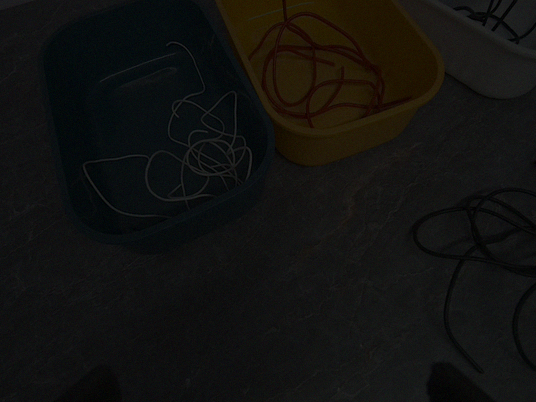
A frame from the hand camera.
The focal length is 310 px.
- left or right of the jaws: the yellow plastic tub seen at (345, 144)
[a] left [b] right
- [b]
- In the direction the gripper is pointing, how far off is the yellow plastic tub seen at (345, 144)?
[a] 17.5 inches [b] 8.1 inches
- [b]
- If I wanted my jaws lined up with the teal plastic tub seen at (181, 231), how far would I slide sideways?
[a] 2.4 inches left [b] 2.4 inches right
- [a]
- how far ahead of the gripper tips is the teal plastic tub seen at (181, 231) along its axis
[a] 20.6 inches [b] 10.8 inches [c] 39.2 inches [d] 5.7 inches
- [d]
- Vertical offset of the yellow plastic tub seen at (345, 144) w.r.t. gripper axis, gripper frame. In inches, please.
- 0.4 inches up.
